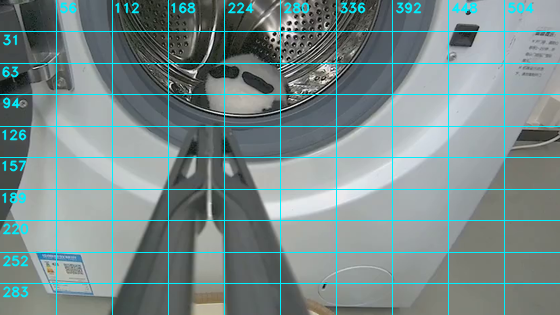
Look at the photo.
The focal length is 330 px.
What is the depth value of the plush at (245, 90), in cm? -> 51.6 cm
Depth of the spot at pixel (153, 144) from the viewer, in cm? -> 38.3 cm
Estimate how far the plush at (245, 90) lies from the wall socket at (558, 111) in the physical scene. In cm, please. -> 102.9 cm
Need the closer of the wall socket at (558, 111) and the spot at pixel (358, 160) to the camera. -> the spot at pixel (358, 160)
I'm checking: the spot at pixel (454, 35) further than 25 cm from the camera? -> yes
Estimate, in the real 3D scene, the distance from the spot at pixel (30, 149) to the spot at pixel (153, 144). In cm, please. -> 14.2 cm
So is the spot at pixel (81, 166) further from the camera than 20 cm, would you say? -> yes
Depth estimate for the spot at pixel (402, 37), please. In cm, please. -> 33.9 cm
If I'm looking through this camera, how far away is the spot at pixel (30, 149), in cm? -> 33.8 cm
